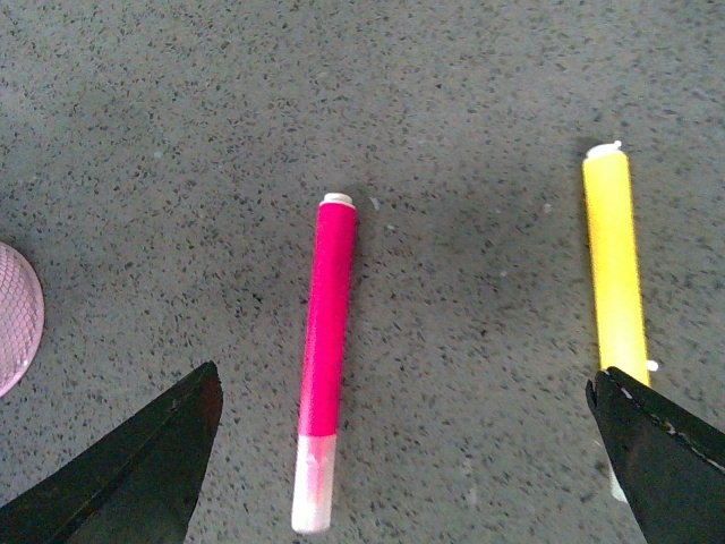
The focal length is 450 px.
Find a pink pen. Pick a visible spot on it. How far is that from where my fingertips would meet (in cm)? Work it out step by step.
Where the fingertips would meet: at (398, 378), depth ≈ 10.0 cm
Pink pen: at (335, 214), depth ≈ 17.9 cm
Ahead = object depth − fingertip depth = 17.9 − 10.0 = 7.9 cm
Right of the fingertips ≈ -1.9 cm
Down from the fingertips ≈ -4.7 cm
Distance = √(ahead² + right² + down²) = √(7.9² + (-1.9)² + (-4.7)²) = 9.4 cm
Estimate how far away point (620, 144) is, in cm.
17.5
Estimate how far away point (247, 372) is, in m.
0.19
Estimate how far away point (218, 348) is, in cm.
19.5
